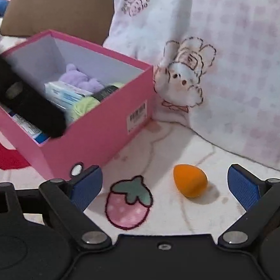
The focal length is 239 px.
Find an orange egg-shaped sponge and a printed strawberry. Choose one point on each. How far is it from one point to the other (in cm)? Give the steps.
Orange egg-shaped sponge: pixel (189, 180), depth: about 28.8 cm
Printed strawberry: pixel (129, 202), depth: about 28.9 cm
Gap in the image plane: about 8.3 cm
Depth gap = 28.9 - 28.8 = 0.1 cm
Straight-line distance = sqrt(gap in the image plane^2 + depth gap^2) = sqrt(8.3^2 + 0.1^2) = 8.3 cm
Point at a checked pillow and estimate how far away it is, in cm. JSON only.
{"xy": [278, 46], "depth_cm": 31.8}
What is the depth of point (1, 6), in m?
0.963
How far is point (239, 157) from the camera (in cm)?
35.1
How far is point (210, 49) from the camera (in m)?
0.359
